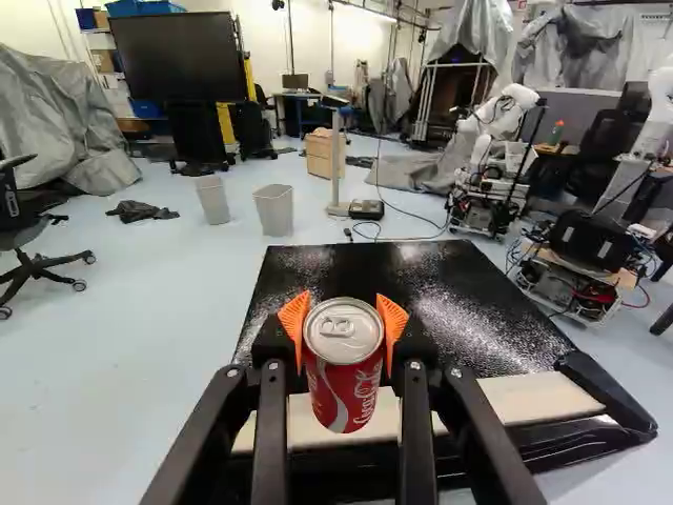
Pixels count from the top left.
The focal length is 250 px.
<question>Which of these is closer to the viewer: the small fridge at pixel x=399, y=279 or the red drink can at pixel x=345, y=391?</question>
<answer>the red drink can</answer>
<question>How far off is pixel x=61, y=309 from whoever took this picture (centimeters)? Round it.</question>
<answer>~145cm</answer>
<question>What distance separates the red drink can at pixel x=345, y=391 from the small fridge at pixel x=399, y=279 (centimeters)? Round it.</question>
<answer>~32cm</answer>
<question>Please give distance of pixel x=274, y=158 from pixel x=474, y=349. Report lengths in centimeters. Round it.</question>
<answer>~522cm</answer>
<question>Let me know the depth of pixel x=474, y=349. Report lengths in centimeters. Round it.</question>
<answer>~34cm</answer>
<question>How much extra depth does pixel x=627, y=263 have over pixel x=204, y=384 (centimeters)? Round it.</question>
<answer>~18cm</answer>
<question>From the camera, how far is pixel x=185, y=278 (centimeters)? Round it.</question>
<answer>~173cm</answer>
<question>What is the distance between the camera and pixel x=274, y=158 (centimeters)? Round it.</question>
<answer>~484cm</answer>
